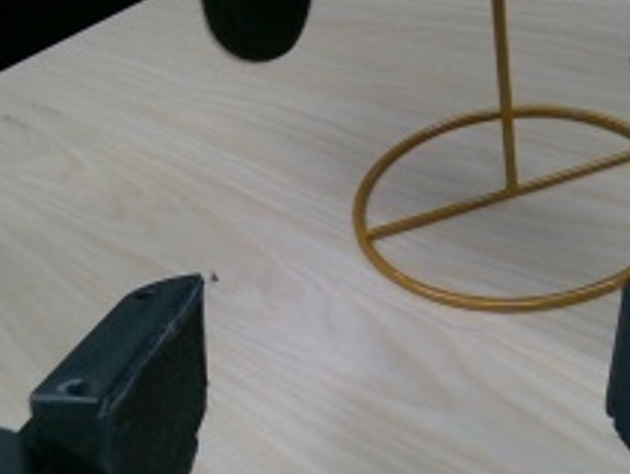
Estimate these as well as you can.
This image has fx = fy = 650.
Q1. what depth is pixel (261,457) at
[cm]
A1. 23.6

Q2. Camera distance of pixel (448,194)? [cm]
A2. 33.2

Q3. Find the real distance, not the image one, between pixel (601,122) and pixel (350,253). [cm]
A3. 15.9

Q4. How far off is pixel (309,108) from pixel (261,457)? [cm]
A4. 26.6

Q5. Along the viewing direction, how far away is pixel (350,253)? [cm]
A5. 31.5

